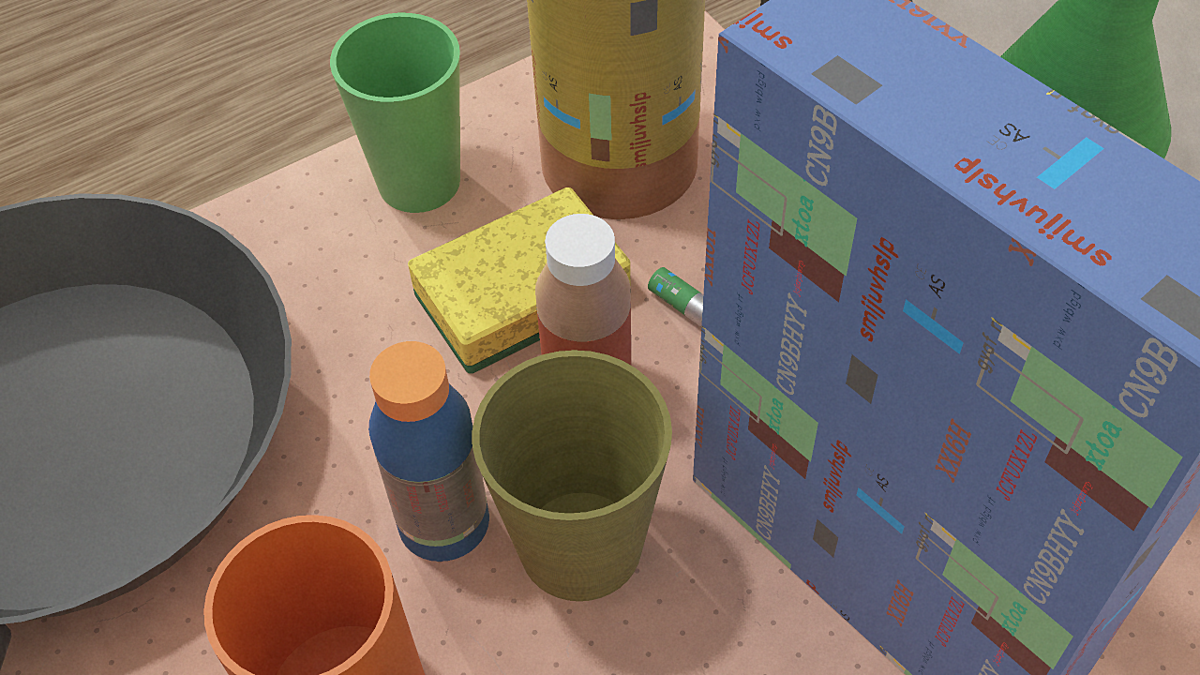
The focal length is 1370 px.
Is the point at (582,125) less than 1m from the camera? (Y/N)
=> Y
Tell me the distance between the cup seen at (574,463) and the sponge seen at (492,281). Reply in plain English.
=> About 0.113m, straight-line.
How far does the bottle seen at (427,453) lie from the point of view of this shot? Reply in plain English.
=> The depth is 0.555m.
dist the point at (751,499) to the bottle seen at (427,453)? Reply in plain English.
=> roughly 0.149m
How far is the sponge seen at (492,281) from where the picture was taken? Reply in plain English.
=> Roughly 0.686m.
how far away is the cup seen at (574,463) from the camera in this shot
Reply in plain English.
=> The cup seen at (574,463) sits about 0.625m away.
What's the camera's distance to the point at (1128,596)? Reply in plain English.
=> The camera is 0.483m from the point at (1128,596).
